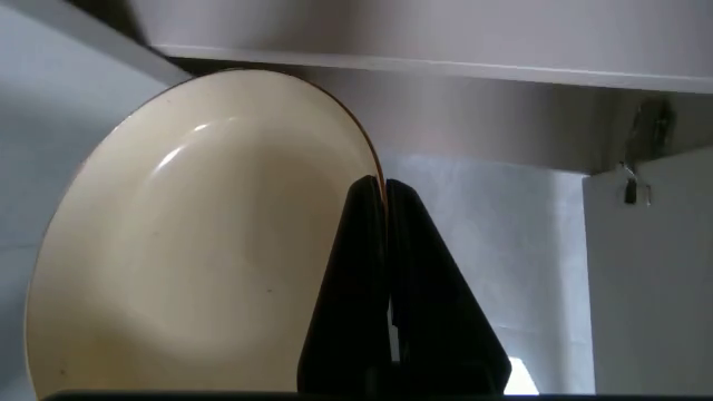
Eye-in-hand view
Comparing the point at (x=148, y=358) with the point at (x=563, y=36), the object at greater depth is the point at (x=563, y=36).
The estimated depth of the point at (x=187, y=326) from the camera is 15 centimetres.
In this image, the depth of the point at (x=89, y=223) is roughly 15 centimetres.
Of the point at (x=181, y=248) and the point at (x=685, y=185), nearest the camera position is the point at (x=181, y=248).
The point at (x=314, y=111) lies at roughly 14 centimetres from the camera.
